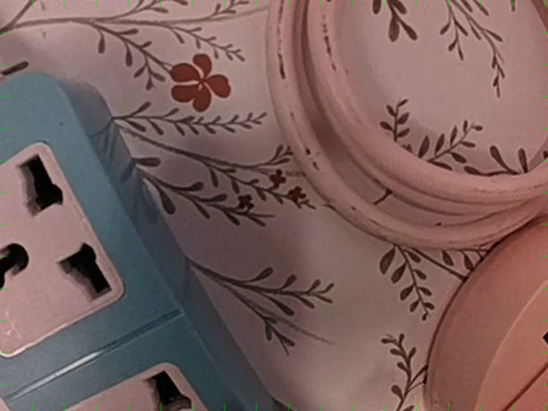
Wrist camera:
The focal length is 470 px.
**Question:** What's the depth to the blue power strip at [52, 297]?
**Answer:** about 0.077 m

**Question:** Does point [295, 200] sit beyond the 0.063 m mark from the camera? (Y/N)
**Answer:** Y

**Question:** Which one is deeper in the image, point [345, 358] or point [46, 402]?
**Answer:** point [345, 358]

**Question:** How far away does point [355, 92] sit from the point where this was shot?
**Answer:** about 0.118 m

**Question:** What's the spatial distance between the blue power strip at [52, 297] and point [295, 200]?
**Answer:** about 0.065 m

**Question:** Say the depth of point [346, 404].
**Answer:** about 0.132 m

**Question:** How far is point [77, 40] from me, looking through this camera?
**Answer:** about 0.106 m

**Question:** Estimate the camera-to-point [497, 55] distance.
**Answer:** about 0.122 m

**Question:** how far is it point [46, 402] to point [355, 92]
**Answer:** about 0.102 m

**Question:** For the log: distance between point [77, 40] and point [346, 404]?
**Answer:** about 0.126 m

